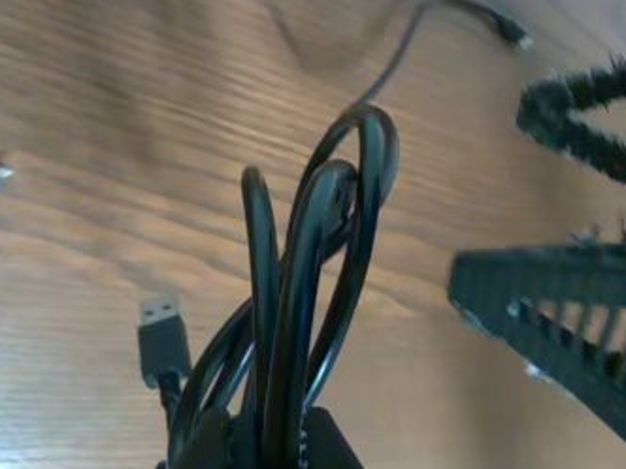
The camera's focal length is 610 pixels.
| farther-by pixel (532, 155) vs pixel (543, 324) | 0.339 m |
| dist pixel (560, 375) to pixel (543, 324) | 0.012 m |
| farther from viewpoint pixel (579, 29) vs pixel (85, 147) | pixel (579, 29) |
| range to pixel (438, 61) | 0.408 m |
